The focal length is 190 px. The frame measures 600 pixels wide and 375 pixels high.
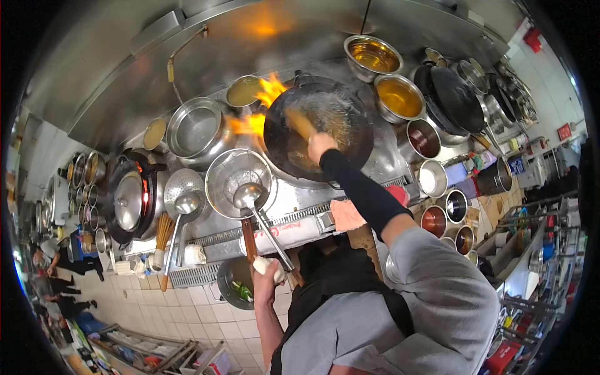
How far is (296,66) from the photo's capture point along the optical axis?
3.148 ft

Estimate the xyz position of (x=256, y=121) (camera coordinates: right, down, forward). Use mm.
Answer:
(-178, -266, 736)

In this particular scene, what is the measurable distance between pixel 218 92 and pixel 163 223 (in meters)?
0.79

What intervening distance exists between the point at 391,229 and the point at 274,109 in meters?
0.64

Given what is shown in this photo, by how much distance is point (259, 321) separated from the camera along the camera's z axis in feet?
1.40

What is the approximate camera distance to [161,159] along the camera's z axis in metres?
0.85

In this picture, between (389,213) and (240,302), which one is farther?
(240,302)

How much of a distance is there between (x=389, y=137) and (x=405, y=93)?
246 millimetres

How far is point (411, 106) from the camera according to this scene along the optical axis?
74.3cm

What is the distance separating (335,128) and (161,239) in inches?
37.78

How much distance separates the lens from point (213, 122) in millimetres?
858

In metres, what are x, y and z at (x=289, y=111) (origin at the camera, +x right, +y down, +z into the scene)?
(-0.042, -0.325, 0.775)

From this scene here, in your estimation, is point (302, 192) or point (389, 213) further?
point (302, 192)

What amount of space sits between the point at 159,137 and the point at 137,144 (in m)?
0.26

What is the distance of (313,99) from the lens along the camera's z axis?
795mm

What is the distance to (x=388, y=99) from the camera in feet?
2.64

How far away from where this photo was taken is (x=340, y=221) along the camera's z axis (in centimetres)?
73.5

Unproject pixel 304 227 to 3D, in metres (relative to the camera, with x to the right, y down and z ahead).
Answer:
(0.019, 0.149, 0.709)

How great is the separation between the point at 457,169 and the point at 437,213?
11.73 inches

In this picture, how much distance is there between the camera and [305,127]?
709mm
